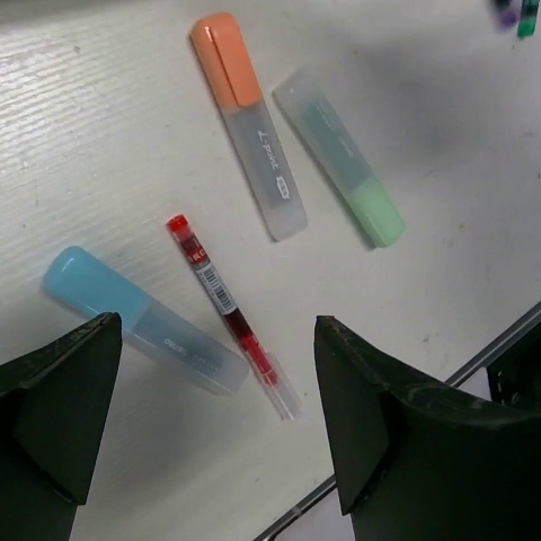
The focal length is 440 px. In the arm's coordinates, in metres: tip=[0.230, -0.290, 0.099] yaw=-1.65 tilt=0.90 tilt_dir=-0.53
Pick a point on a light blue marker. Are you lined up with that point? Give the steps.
Light blue marker: at (144, 319)
Spot straight below the gripper: (150, 296)
Offset right in the image: about -0.002 m
Offset up in the image: about -0.011 m
Image right, in the arm's axes = (cos(yaw), sin(yaw)) = (cos(-1.65), sin(-1.65)) = (-0.079, -0.997)
Image up, in the arm's axes = (-sin(yaw), cos(yaw)) = (0.997, -0.079)
Move = offset right * image right + offset up * image up = -0.002 * (-0.079, -0.997) + (-0.011) * (0.997, -0.079) = (-0.011, 0.003) m
Goal = tip + move = (0.230, -0.290) + (-0.011, 0.003) = (0.219, -0.287) m
Length of the move = sqrt((-0.011)^2 + 0.003^2) = 0.011 m
Lined up (within 0.02 m)? 0.011 < 0.02, so yes
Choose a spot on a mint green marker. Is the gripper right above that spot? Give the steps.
Mint green marker: at (338, 158)
Spot straight below the gripper: (150, 296)
Offset right in the image: about 0.111 m
Offset up in the image: about 0.073 m
Image right, in the arm's axes = (cos(yaw), sin(yaw)) = (cos(-1.65), sin(-1.65)) = (-0.079, -0.997)
Image up, in the arm's axes = (-sin(yaw), cos(yaw)) = (0.997, -0.079)
Move = offset right * image right + offset up * image up = 0.111 * (-0.079, -0.997) + 0.073 * (0.997, -0.079) = (0.064, -0.116) m
Goal = tip + move = (0.230, -0.290) + (0.064, -0.116) = (0.294, -0.406) m
Length of the move = sqrt(0.064^2 + (-0.116)^2) = 0.132 m
Lined up (within 0.02 m)? 0.132 >= 0.02, so no
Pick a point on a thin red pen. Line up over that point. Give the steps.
Thin red pen: at (230, 317)
Spot straight below the gripper: (150, 296)
Offset right in the image: about 0.047 m
Offset up in the image: about -0.015 m
Image right, in the arm's axes = (cos(yaw), sin(yaw)) = (cos(-1.65), sin(-1.65)) = (-0.079, -0.997)
Image up, in the arm's axes = (-sin(yaw), cos(yaw)) = (0.997, -0.079)
Move = offset right * image right + offset up * image up = 0.047 * (-0.079, -0.997) + (-0.015) * (0.997, -0.079) = (-0.019, -0.046) m
Goal = tip + move = (0.230, -0.290) + (-0.019, -0.046) = (0.211, -0.336) m
Length of the move = sqrt((-0.019)^2 + (-0.046)^2) = 0.050 m
Already lined up (within 0.02 m)? 0.050 >= 0.02, so no
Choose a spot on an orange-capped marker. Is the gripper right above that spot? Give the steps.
Orange-capped marker: at (248, 125)
Spot straight below the gripper: (150, 296)
Offset right in the image: about 0.052 m
Offset up in the image: about 0.084 m
Image right, in the arm's axes = (cos(yaw), sin(yaw)) = (cos(-1.65), sin(-1.65)) = (-0.079, -0.997)
Image up, in the arm's axes = (-sin(yaw), cos(yaw)) = (0.997, -0.079)
Move = offset right * image right + offset up * image up = 0.052 * (-0.079, -0.997) + 0.084 * (0.997, -0.079) = (0.080, -0.058) m
Goal = tip + move = (0.230, -0.290) + (0.080, -0.058) = (0.310, -0.348) m
Length of the move = sqrt(0.080^2 + (-0.058)^2) = 0.099 m
Lined up (within 0.02 m)? 0.099 >= 0.02, so no
